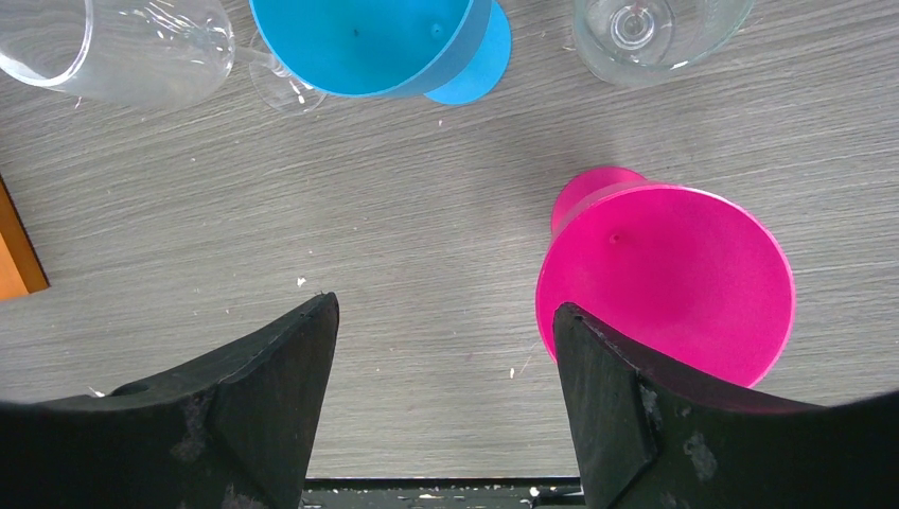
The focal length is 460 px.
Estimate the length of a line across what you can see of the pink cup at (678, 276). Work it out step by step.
True size ≈ 8.0 cm
Opposite edges: (545, 258), (795, 292)
Apparent size = √((795 - 545)² + (292 - 258)²) = 252 px
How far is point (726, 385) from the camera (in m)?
0.077
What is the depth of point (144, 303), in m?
0.419
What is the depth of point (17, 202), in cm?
42.3
